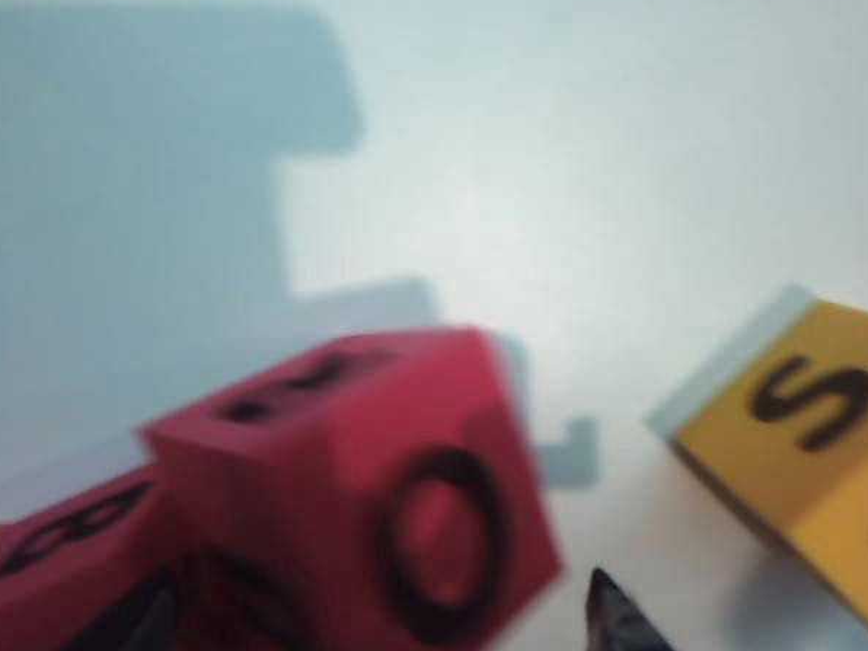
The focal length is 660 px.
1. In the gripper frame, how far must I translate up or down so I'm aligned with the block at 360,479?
Up 1.4 centimeters.
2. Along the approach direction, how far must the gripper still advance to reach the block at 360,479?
0.8 centimeters.
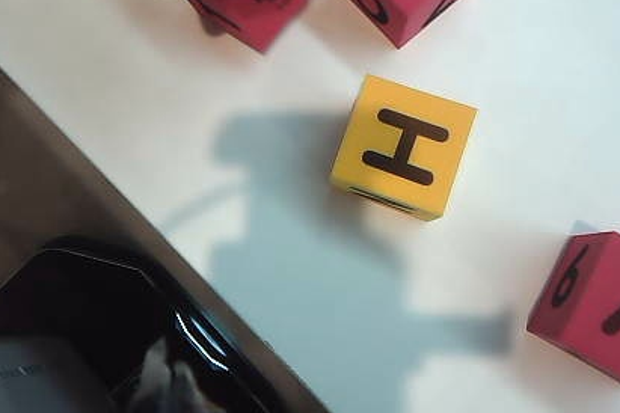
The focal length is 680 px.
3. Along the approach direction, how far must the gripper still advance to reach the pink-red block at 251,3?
25.2 centimeters.
